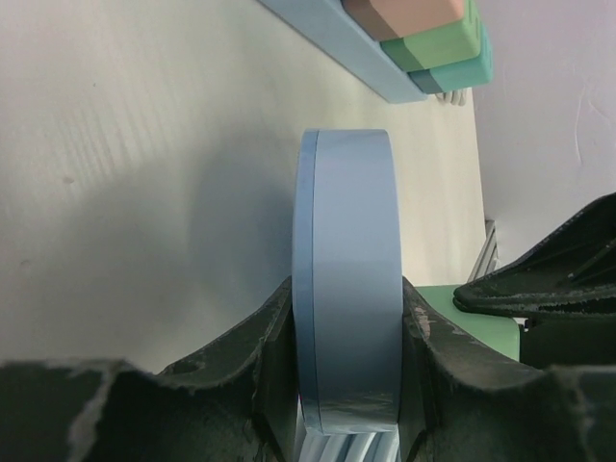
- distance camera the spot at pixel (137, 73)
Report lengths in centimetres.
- Approx. 13.0 centimetres
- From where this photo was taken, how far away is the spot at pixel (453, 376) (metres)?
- Approx. 0.060 metres
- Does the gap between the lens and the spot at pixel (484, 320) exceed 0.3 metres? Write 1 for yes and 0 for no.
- 0
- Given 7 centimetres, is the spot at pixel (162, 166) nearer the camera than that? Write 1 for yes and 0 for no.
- 0
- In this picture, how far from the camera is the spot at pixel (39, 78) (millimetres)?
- Approx. 108 millimetres
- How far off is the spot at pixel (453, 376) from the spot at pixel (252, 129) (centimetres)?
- Approx. 13.6 centimetres
